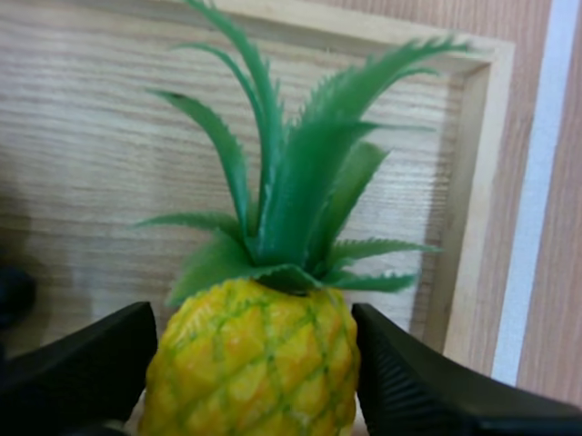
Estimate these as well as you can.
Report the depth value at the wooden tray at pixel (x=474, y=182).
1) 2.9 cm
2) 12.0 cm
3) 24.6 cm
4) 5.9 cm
2
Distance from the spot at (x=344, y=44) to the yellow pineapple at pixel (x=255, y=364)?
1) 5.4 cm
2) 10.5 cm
2
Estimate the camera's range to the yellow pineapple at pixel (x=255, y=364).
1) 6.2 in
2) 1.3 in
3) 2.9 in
3
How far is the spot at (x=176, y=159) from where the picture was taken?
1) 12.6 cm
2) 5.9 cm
1
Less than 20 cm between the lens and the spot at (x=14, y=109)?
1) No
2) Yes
2
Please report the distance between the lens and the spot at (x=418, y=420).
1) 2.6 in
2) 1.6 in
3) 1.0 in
1
